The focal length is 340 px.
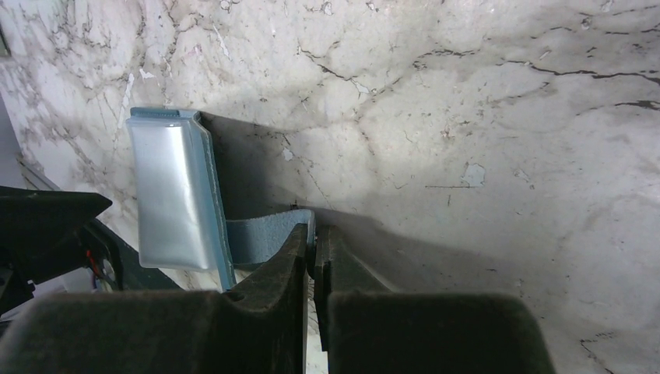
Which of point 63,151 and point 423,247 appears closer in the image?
point 423,247

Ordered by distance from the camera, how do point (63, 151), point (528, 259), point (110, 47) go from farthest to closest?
point (63, 151), point (110, 47), point (528, 259)

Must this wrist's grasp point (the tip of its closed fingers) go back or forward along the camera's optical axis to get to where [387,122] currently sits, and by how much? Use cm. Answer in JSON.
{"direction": "back", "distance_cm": 3.0}

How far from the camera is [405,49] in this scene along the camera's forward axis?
0.107m

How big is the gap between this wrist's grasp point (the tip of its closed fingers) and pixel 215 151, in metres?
0.083

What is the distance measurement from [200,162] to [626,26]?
0.170 meters

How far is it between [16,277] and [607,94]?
0.505 m

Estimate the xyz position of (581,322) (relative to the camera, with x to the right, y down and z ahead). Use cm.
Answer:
(7.4, 3.9, 9.8)

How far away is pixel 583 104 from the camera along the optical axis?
0.273 ft

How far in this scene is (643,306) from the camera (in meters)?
0.088

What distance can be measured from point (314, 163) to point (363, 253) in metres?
0.044

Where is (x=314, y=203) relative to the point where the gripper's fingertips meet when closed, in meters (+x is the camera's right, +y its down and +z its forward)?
(-0.002, -0.012, 0.005)

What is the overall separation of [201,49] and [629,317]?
19.9 cm

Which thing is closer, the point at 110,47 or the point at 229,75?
the point at 229,75

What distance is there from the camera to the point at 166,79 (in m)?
0.202

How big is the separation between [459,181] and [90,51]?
293mm

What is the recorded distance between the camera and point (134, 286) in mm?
376

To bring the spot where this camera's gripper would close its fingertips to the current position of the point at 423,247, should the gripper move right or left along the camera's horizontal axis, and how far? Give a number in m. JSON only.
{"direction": "right", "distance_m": 0.041}

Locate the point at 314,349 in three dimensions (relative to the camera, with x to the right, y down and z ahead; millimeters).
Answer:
(-10, 89, 187)

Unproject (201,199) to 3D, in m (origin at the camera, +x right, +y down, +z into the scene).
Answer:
(-0.073, 0.005, 0.186)

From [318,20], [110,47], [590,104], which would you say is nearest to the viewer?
[590,104]

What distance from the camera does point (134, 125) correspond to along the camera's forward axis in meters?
0.180

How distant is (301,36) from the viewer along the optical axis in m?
0.130

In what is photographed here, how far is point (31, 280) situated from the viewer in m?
0.384

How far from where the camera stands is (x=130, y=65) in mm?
226

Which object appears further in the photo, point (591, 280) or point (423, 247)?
point (423, 247)

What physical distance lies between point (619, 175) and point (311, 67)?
0.339 ft
